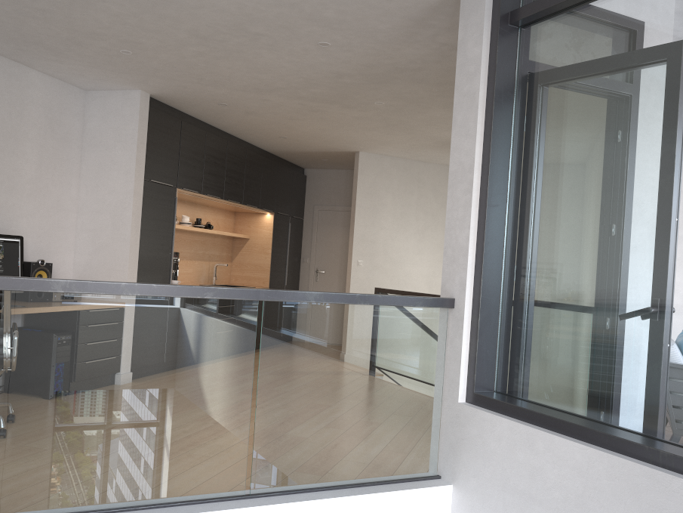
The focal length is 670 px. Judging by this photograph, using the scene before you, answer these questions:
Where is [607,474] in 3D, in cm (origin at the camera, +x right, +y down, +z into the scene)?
(98, 80, 248)

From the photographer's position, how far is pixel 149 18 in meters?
4.23

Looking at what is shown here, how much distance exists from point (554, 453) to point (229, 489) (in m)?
1.35

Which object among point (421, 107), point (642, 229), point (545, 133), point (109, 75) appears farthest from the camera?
point (421, 107)

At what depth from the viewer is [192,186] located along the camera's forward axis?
712cm

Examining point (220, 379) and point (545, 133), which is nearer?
point (220, 379)

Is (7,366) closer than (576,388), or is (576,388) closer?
(7,366)

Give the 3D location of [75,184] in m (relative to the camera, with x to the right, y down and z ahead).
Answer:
(-2.49, -0.67, 6.22)

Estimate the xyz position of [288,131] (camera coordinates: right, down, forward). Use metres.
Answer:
(-0.60, -1.42, 7.57)

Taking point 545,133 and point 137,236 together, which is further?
point 137,236

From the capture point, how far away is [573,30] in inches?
118

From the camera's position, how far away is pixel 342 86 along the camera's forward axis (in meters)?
5.54

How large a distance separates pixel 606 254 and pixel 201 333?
1.69 meters

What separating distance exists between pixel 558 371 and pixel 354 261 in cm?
572

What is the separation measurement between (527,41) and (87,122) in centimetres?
446

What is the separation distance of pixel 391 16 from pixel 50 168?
352 centimetres

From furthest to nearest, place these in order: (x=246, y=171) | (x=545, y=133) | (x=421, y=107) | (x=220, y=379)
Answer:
(x=246, y=171) → (x=421, y=107) → (x=545, y=133) → (x=220, y=379)

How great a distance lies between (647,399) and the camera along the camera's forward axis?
2.55 meters

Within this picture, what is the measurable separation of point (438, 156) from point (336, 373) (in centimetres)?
593

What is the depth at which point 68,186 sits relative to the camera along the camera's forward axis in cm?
612

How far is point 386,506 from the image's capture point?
307cm

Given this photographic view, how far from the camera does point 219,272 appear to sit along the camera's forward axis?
914 centimetres

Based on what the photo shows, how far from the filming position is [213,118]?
7176 millimetres
